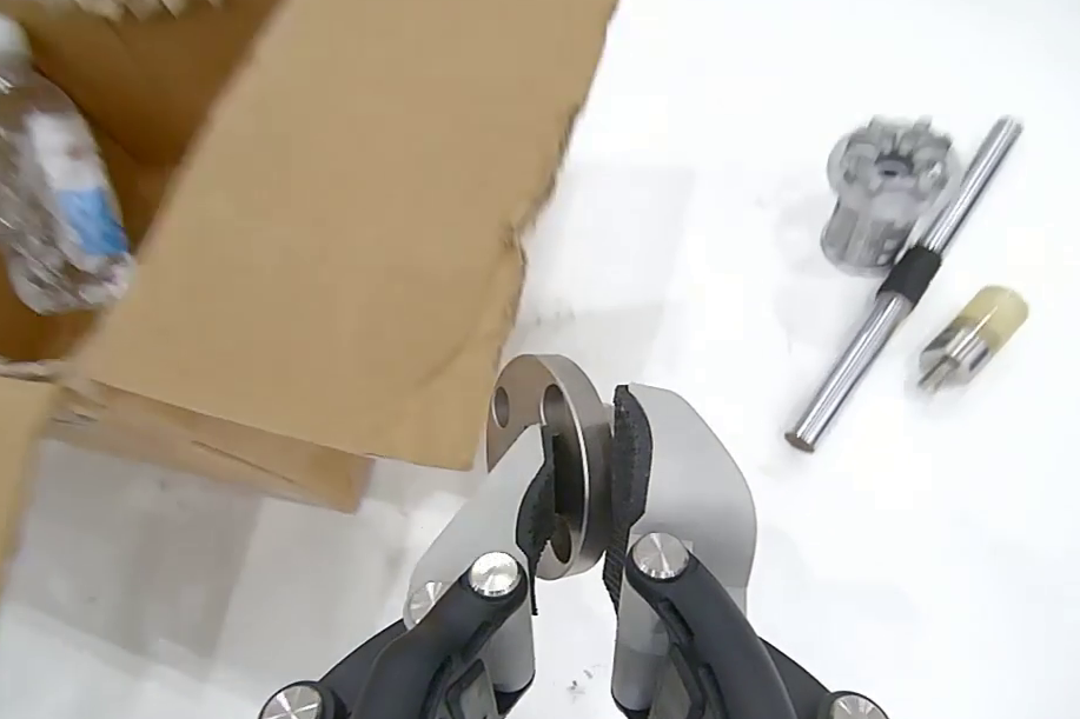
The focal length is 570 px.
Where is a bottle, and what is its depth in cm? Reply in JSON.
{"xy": [41, 175], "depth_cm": 33.2}
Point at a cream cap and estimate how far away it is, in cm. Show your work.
Pixel: (969, 338)
Endpoints: (923, 388), (1015, 293)
Size in the image = √((1015 - 923)² + (388 - 293)²) = 132 px
Real size ≈ 6.1 cm
Distance from the camera = focal length × real size / size in the image = 570 × 6.1 / 132 = 26.3 cm
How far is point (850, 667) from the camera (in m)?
0.23
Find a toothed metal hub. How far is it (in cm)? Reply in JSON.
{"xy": [882, 188], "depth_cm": 25.3}
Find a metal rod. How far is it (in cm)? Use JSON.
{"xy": [913, 275], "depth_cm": 27.1}
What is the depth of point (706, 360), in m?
0.30
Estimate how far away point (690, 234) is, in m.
0.33
